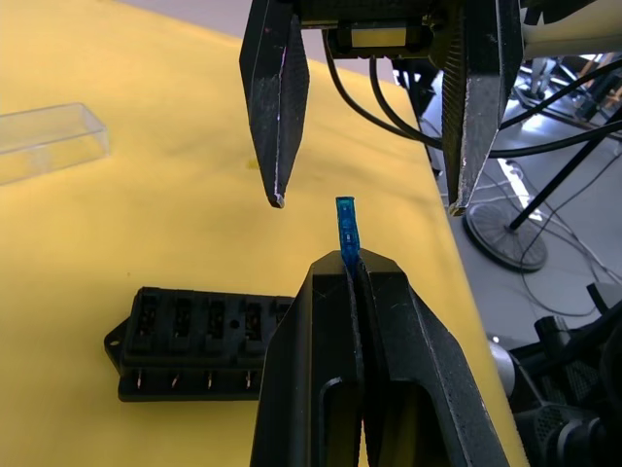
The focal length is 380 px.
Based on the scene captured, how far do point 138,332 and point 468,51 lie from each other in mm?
159

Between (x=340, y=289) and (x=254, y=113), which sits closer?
(x=340, y=289)

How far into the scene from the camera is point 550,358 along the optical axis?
20.84 inches

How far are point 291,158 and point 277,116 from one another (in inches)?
0.75

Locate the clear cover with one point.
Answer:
(49, 142)

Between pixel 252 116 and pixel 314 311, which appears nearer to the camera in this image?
pixel 314 311

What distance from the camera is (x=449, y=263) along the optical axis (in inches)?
11.22

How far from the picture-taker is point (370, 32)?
0.117 meters

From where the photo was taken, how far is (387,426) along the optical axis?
6.1 cm

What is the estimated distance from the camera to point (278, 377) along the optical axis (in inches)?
2.42

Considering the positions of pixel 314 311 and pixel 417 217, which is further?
pixel 417 217

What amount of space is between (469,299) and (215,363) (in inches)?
7.23

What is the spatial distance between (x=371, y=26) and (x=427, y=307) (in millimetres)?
88

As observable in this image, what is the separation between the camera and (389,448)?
0.063 m

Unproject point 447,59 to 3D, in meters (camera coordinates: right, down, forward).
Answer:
(0.038, -0.047, 0.106)

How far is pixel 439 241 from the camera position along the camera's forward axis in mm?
299

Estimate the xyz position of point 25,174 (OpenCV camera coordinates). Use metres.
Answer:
(-0.175, -0.034, 0.231)

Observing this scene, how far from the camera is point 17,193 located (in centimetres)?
22.2

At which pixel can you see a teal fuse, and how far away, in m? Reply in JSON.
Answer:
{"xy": [345, 231], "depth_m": 0.095}
